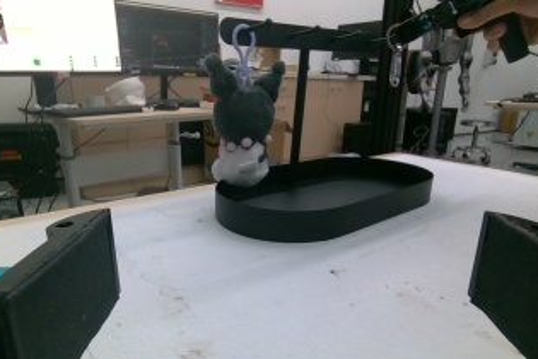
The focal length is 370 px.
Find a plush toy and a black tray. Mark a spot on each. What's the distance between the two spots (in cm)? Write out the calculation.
Plush toy: at (245, 98), depth ≈ 36.0 cm
Black tray: at (320, 199), depth ≈ 45.1 cm
Offset in the image plane ≈ 13.1 cm
Depth offset = 45.1 - 36.0 = 9.1 cm
Distance = √(offset in the image plane² + depth offset²) = √(13.1² + 9.1²) = 16.0 cm
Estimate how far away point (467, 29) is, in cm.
44.0
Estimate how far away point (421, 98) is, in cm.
351.1
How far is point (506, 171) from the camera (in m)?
0.61
